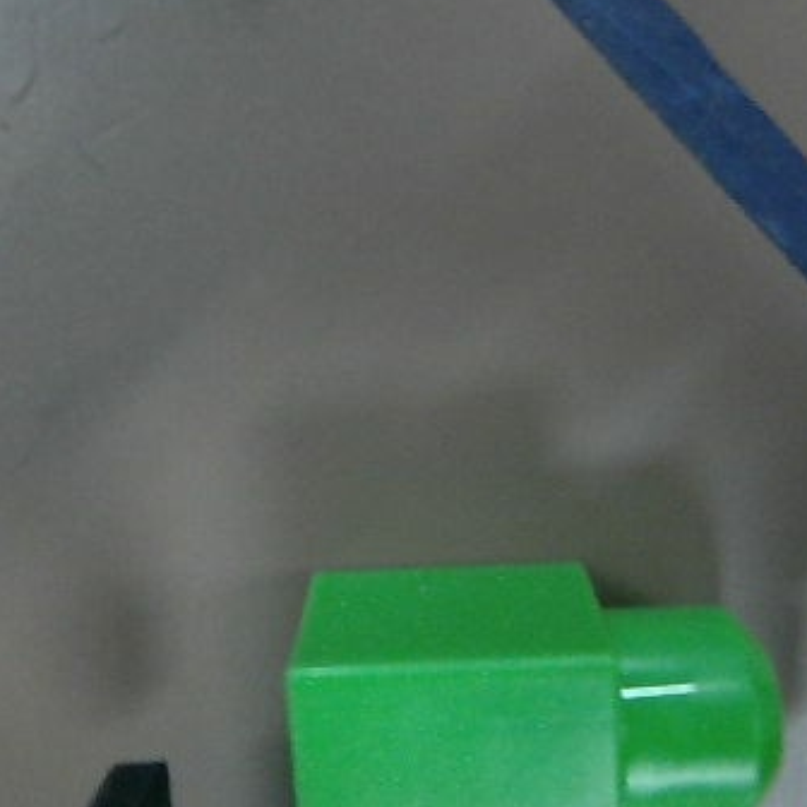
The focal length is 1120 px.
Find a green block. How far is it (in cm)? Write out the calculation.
Position in the image: (491, 726)
Edges: (296, 762), (776, 762)
Size in pixels = 776 - 296 = 480 px
True size ≈ 5.7 cm
Distance from the camera = focal length · true size / size in pixels = 1120 · 5.7 / 480 = 13.3 cm
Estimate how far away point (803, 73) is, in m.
0.141
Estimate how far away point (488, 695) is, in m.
0.124
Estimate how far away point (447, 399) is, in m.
0.151
